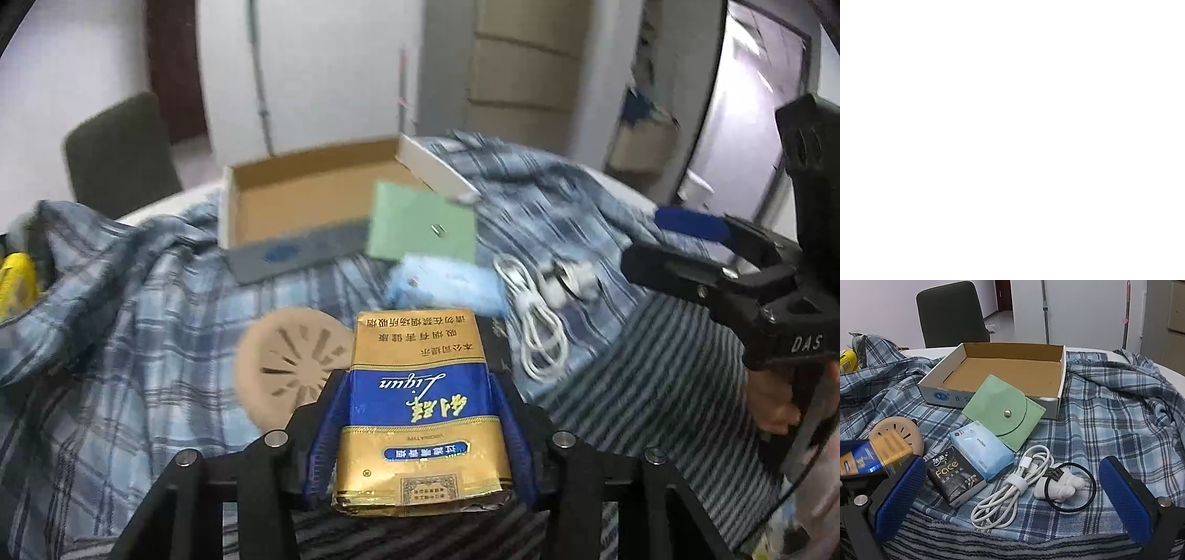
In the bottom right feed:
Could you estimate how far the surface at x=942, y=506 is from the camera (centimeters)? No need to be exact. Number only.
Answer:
21
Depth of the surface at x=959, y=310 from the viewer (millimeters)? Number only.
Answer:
1013
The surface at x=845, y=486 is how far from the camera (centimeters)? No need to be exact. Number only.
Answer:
12
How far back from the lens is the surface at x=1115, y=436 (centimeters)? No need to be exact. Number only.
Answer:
26
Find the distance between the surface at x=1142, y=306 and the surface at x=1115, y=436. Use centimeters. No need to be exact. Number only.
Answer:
130
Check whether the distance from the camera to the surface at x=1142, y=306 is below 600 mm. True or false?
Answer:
False.
